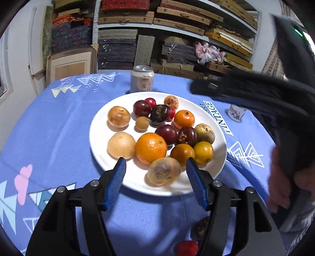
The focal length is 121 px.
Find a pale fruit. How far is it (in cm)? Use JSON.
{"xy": [163, 171], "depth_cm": 13.8}
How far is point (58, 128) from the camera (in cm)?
20.9
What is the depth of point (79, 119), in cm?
24.2
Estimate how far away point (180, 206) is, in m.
0.146
